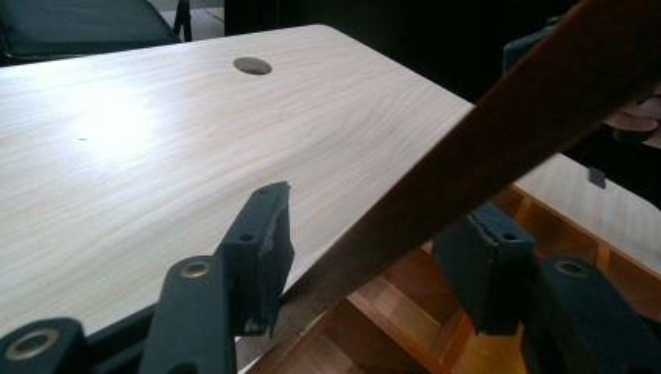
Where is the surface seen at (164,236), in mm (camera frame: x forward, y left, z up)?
(235, 116, -34)

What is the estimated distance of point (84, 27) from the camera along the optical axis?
2.679 feet

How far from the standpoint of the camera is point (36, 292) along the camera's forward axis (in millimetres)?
190

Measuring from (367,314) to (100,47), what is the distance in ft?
3.066

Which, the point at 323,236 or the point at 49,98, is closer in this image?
the point at 323,236

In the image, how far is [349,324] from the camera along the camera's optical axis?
0.187m

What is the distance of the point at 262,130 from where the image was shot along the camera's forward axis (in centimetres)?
35.0

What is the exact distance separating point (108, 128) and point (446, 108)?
42.3 cm

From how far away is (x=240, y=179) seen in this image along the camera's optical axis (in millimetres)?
292

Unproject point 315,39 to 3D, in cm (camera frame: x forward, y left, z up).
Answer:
(56.2, 2.5, 24.6)

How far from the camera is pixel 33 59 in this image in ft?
2.445

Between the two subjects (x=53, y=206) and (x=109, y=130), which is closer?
(x=53, y=206)

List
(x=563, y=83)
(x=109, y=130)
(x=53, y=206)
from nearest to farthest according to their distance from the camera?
(x=563, y=83), (x=53, y=206), (x=109, y=130)

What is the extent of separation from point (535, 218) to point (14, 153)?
0.412 metres

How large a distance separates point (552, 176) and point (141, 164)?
0.464 m

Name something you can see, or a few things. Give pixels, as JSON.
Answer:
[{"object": "lid", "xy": [499, 123]}]

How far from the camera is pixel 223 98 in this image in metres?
0.372

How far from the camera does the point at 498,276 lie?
2.71 inches
